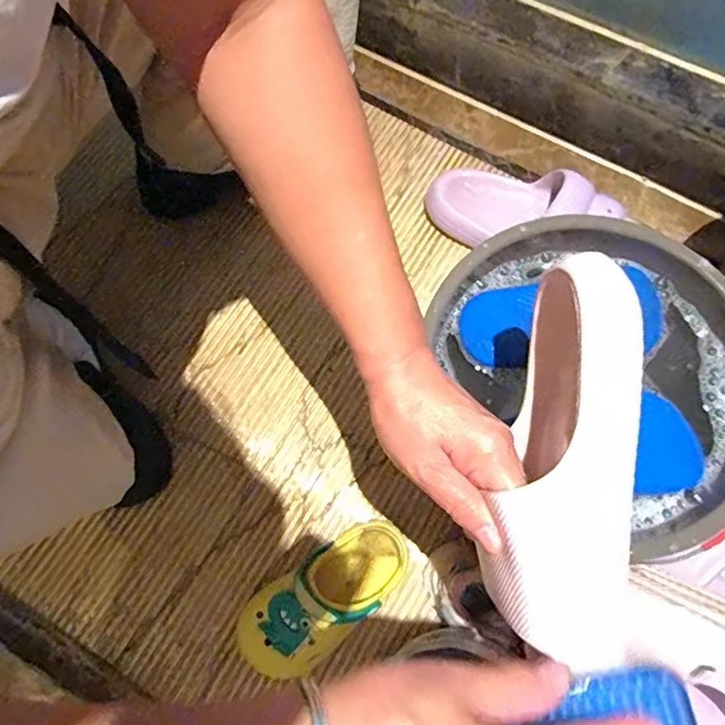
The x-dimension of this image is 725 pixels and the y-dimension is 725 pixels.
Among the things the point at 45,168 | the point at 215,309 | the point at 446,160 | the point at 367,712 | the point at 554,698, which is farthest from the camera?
the point at 446,160

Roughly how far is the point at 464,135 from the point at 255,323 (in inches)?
15.18

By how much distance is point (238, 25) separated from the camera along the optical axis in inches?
10.53

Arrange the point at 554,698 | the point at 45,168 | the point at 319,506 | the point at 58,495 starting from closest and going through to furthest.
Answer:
the point at 554,698
the point at 58,495
the point at 45,168
the point at 319,506

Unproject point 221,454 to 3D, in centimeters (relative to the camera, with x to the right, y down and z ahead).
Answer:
(-15.1, 9.9, 57.0)

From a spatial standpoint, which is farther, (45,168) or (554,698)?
(45,168)

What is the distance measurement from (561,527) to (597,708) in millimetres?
83

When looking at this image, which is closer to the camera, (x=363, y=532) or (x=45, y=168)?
(x=45, y=168)

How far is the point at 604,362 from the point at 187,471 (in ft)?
1.438

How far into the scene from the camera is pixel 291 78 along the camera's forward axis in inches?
10.81

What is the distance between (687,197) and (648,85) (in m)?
0.165

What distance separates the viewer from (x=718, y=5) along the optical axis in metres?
0.589

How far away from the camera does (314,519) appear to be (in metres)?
0.545

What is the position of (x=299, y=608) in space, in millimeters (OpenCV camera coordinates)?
(-57, 222, 481)

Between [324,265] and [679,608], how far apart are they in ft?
1.084

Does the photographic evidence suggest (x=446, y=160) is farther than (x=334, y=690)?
Yes

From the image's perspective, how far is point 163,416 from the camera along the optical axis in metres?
0.578

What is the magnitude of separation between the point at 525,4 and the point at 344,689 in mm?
736

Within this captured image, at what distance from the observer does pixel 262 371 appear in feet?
1.948

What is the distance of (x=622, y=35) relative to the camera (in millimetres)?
617

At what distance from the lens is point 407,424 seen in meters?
0.301

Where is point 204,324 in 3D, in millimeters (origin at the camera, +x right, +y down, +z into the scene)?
(-183, -43, 613)

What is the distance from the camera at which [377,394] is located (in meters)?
0.314
